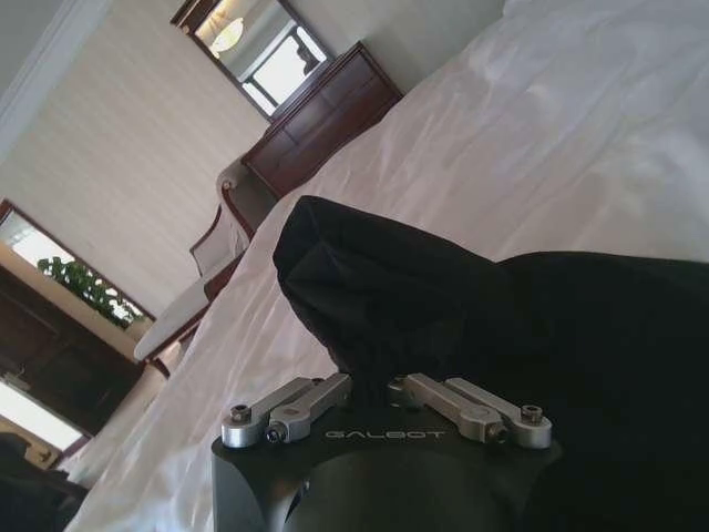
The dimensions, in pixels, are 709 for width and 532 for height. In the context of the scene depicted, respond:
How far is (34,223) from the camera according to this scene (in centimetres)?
402.1

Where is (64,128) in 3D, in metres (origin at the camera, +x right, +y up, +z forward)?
(-2.370, 1.182, 3.571)

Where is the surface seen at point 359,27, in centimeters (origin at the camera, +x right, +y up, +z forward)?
(6.8, 174.9, 310.2)

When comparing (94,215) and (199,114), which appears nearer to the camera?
(199,114)

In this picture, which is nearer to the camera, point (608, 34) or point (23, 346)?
point (608, 34)

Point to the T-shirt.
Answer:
(377, 287)

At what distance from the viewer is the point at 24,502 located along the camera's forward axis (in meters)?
2.601

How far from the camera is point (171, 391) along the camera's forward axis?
0.778 m

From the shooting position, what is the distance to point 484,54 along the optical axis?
0.989 m

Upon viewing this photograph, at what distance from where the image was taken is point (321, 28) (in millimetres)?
3118

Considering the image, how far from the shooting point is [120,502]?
571 millimetres

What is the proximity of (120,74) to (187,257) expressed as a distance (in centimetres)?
161.1

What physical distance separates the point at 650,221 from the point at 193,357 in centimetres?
78.7

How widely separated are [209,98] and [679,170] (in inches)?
141.46

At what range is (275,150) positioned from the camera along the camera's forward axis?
10.103 ft

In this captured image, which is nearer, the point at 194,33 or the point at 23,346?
the point at 194,33

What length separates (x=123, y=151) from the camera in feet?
11.925

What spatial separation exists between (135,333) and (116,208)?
1700 mm
